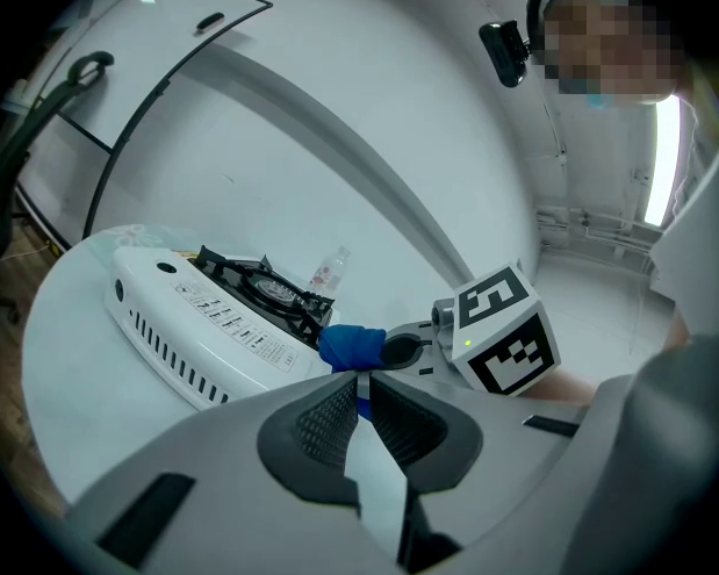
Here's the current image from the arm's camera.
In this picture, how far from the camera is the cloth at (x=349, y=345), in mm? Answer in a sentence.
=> The camera sees the cloth at (x=349, y=345) at a depth of 170 mm.
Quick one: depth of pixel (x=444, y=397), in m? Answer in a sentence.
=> The distance from the camera to pixel (x=444, y=397) is 0.068 m.
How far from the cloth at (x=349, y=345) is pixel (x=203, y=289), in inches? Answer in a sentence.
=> The direct distance between pixel (x=203, y=289) and the cloth at (x=349, y=345) works out to 6.4 in.
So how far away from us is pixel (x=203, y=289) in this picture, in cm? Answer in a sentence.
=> The estimated depth of pixel (x=203, y=289) from the camera is 14.6 cm.
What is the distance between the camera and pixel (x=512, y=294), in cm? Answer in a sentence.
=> The range from the camera to pixel (x=512, y=294) is 9.2 cm.
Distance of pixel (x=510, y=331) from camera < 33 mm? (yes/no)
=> No.
